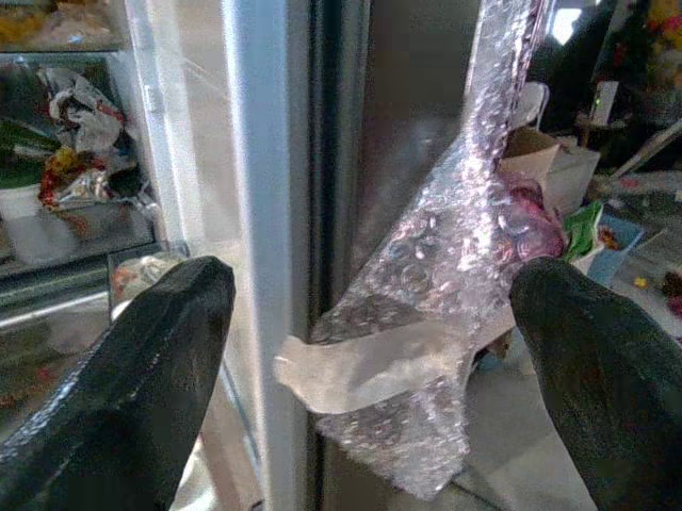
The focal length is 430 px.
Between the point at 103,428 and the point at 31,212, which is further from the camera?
the point at 31,212

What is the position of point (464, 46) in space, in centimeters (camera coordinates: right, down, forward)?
(4.1, -6.8, 14.3)

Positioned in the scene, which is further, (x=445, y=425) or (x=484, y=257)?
(x=445, y=425)

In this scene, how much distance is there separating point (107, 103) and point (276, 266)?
2.307 ft

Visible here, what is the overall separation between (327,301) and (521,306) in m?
0.10

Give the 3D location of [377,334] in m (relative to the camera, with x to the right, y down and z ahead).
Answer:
(0.017, 0.038, 0.196)

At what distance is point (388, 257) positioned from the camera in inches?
6.92

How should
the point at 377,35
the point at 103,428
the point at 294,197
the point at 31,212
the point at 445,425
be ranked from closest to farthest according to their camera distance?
1. the point at 103,428
2. the point at 377,35
3. the point at 294,197
4. the point at 445,425
5. the point at 31,212

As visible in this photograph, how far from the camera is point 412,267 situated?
178 mm

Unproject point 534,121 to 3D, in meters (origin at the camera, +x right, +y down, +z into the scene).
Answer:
(0.468, -0.312, 1.042)

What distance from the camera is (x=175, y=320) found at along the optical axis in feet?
0.23

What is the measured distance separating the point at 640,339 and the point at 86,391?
0.263ft

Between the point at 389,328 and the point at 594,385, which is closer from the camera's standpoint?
the point at 594,385

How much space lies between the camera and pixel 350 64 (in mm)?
136

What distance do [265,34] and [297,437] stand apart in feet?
0.70

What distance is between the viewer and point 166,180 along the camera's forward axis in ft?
2.03

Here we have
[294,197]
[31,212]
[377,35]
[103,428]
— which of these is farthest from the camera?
[31,212]

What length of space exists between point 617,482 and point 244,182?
0.15 meters

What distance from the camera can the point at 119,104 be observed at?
30.66 inches

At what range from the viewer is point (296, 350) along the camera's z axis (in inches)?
8.40

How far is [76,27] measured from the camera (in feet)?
2.09

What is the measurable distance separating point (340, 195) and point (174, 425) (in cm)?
10.8

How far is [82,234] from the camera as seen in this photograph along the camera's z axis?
76.4 cm
